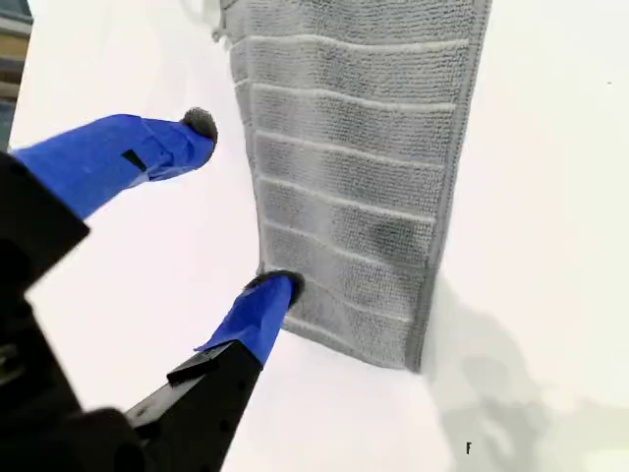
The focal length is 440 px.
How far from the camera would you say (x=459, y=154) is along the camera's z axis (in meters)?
0.173

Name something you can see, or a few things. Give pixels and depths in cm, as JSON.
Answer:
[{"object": "towel", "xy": [345, 188], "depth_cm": 18.4}]

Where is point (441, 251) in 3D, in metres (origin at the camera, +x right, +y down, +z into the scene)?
(0.050, 0.006, 0.181)

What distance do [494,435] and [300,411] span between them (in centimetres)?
9.6

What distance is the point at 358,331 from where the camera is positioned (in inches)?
8.01

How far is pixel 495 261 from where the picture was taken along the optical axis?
0.174 metres

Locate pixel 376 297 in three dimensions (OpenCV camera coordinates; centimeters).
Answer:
(2.6, 2.7, 19.4)

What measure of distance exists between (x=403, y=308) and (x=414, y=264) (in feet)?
0.066

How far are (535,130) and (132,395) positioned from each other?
299 mm

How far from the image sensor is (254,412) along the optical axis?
0.251 m

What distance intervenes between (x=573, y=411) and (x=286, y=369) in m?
0.132

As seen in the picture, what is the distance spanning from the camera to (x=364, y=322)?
20.0 centimetres

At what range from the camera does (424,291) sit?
0.185 m

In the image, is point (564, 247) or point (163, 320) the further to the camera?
point (163, 320)

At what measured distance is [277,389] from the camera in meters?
0.240

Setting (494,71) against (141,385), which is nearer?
(494,71)

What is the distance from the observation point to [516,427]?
0.175 meters
